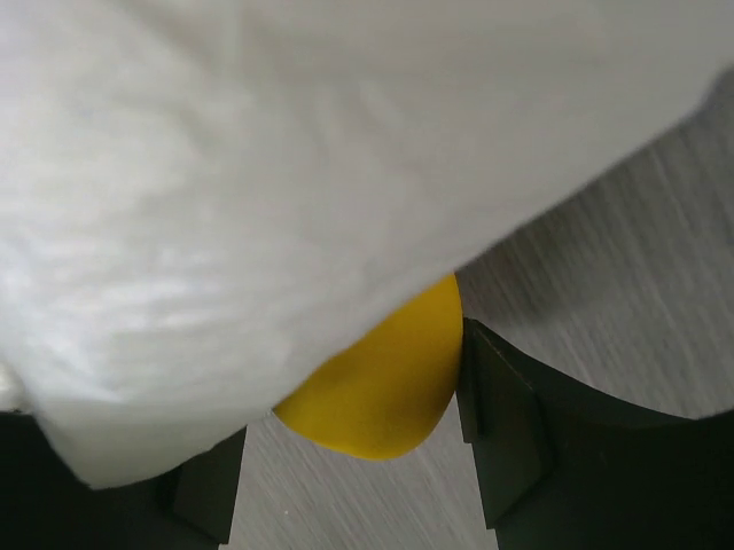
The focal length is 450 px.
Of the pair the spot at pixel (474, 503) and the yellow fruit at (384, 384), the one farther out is the spot at pixel (474, 503).
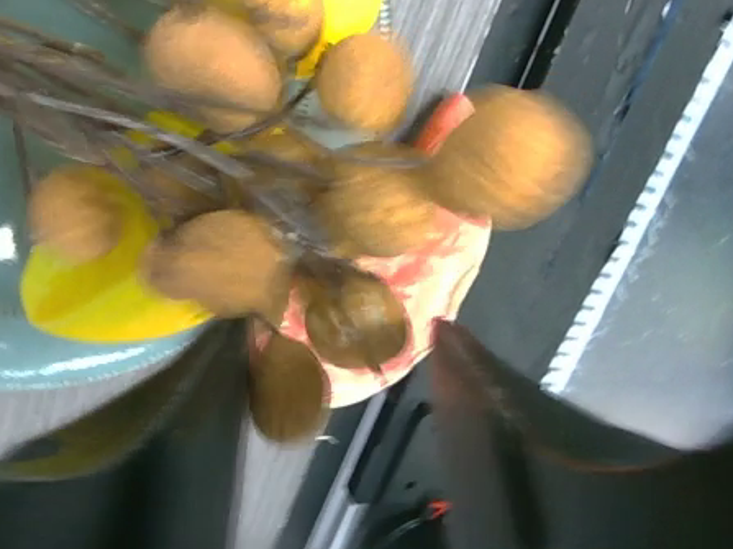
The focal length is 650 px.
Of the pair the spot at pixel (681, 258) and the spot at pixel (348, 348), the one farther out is the spot at pixel (681, 258).
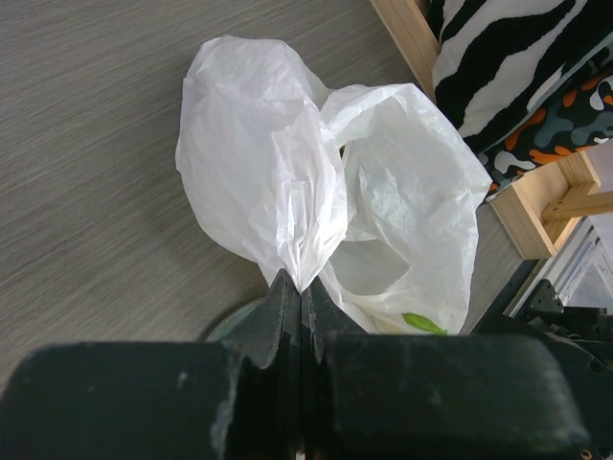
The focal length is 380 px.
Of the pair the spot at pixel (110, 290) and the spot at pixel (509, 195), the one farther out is the spot at pixel (509, 195).
